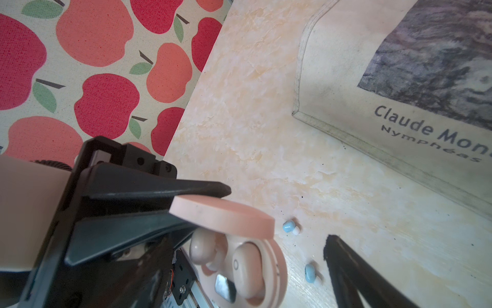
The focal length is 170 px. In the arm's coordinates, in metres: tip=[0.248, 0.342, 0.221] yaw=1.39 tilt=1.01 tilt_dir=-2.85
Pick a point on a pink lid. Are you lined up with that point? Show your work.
Pink lid: pixel (221, 215)
Spot straight below the gripper: (248, 246)
Error right in the picture ≈ 0.008 m (as if seen from straight overhead; perspective puts the point's pixel left of the landing spot)
Error up in the picture ≈ 0.014 m
Picture right, in the arm's axes = (cos(yaw), sin(yaw)) = (cos(1.39), sin(1.39)) = (0.180, 0.984)
Picture up, in the arm's axes = (-sin(yaw), cos(yaw)) = (-0.984, 0.180)
Move = error right × picture right + error up × picture up = 0.008 × (0.180, 0.984) + 0.014 × (-0.984, 0.180) = (-0.012, 0.010) m
Goal = tip + move = (0.248, 0.342) + (-0.012, 0.010) = (0.236, 0.352) m
Distance to move = √((-0.012)² + 0.010²) = 0.016 m
Lined up (within 0.02 m)? 0.016 < 0.02, so yes
